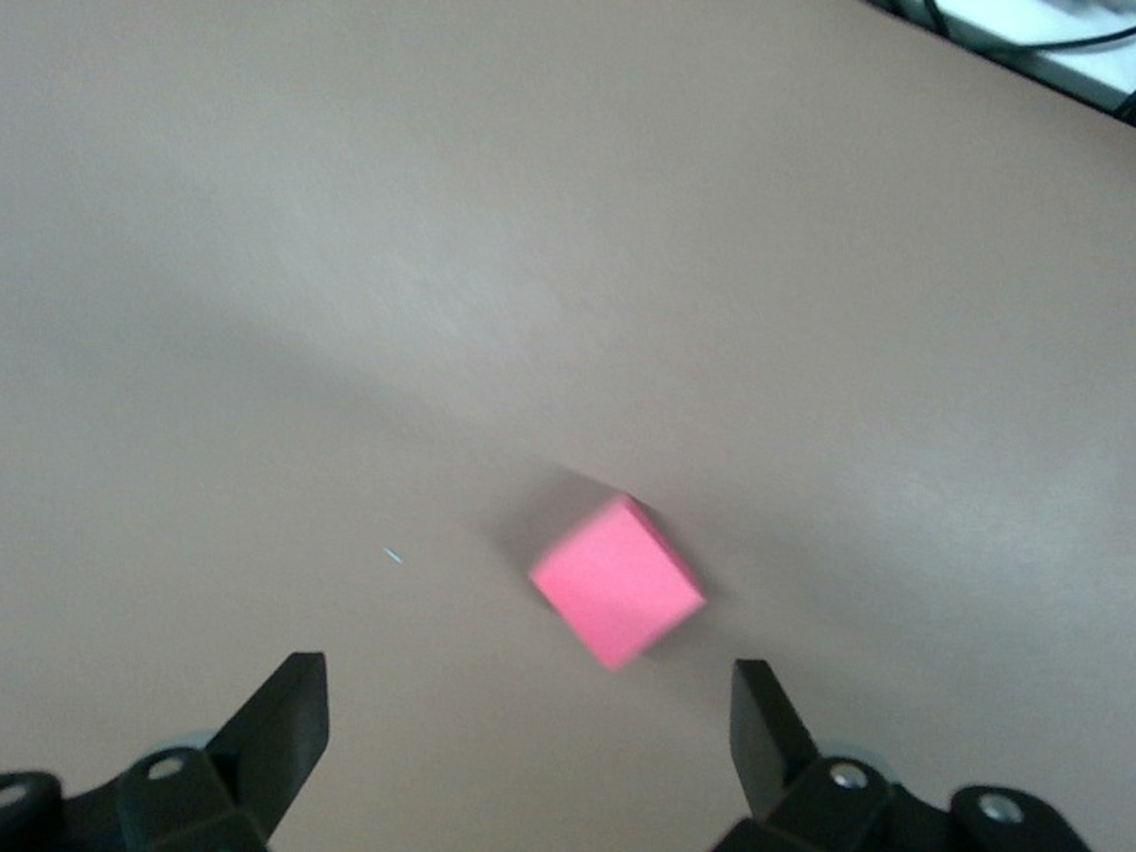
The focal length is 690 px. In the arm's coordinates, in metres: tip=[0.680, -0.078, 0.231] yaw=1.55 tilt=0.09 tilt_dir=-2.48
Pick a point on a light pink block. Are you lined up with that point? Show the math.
Light pink block: at (613, 577)
Going straight down, the gripper lands at: (574, 553)
Gap right in the image ≈ 0.019 m
Gap up in the image ≈ -0.012 m
Image right, in the arm's axes = (cos(yaw), sin(yaw)) = (cos(1.55), sin(1.55)) = (0.021, 1.000)
Image up, in the arm's axes = (-sin(yaw), cos(yaw)) = (-1.000, 0.021)
Move = gap right · image right + gap up · image up = 0.019 · (0.021, 1.000) + (-0.012) · (-1.000, 0.021) = (0.012, 0.019) m
New position = tip + move = (0.680, -0.078) + (0.012, 0.019) = (0.692, -0.059) m
Distance to move = √(0.012² + 0.019²) = 0.022 m
Lined up (within 0.02 m)? 0.022 ≥ 0.02, so no
